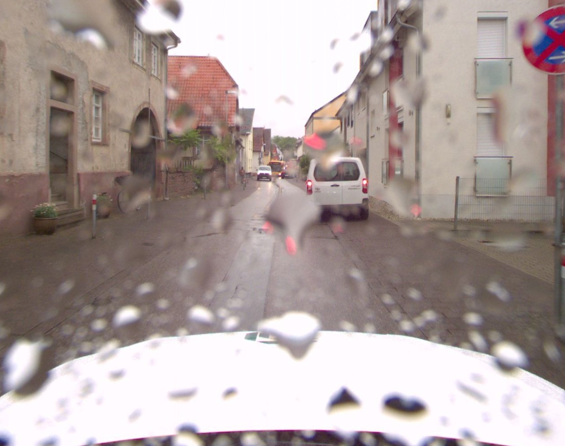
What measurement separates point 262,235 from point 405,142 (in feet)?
24.7

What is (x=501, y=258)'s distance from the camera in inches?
283

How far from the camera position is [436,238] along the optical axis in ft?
29.0

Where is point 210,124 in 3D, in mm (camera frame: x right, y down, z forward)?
(-4894, -6630, 28557)

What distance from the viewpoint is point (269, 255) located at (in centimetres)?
770

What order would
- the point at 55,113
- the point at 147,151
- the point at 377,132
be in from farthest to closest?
the point at 377,132 > the point at 147,151 > the point at 55,113

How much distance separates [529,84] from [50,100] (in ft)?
42.1

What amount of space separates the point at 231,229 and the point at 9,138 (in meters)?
5.00

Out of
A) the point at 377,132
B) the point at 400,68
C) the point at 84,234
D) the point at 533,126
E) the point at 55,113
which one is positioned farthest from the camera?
the point at 377,132

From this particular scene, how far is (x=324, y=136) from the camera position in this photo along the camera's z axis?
57626 millimetres

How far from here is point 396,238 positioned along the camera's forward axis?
9.03 m

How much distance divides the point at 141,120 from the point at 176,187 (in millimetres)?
3572

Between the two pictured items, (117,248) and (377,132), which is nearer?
(117,248)

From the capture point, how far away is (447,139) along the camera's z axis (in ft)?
41.7

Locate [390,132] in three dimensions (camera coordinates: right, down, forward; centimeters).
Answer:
(433, -367, 1733)

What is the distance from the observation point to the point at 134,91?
1467cm

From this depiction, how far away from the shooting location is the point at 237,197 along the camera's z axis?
21.6 metres

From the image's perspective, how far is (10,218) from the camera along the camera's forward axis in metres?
8.18

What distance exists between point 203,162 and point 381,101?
1394 centimetres

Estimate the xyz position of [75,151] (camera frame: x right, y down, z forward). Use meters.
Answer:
(-5.25, -1.80, 10.71)

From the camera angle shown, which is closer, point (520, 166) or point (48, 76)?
point (48, 76)

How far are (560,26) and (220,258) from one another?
18.2ft

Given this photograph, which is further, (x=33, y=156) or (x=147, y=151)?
(x=147, y=151)
